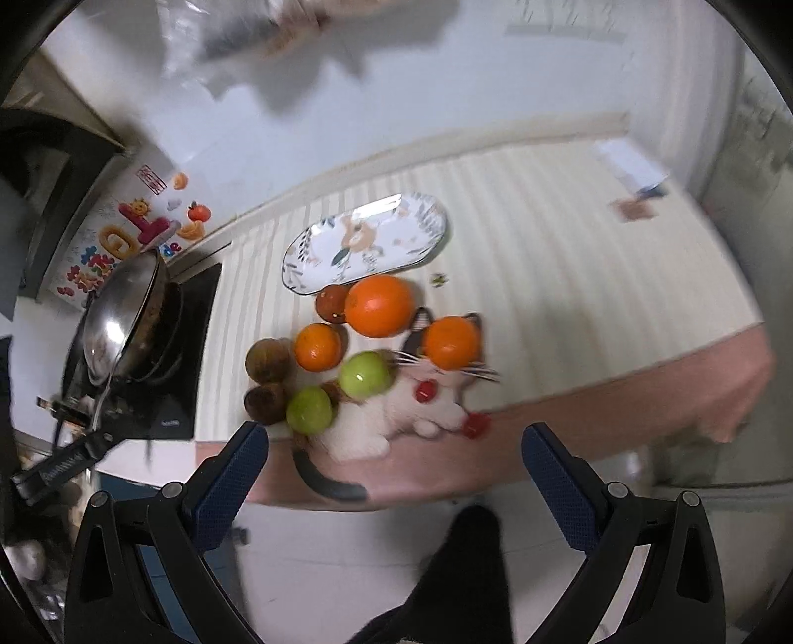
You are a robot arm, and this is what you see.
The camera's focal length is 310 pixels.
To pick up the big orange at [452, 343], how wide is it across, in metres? Looks like 0.066 metres.
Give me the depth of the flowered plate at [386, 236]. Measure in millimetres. Its depth is about 475 millimetres.
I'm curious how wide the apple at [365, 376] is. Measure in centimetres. 6.2 centimetres
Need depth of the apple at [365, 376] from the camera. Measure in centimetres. Roughly 34.7 centimetres.
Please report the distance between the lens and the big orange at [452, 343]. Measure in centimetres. Maybe 33.2 centimetres.
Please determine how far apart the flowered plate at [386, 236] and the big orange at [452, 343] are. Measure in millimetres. Estimated: 234 millimetres.
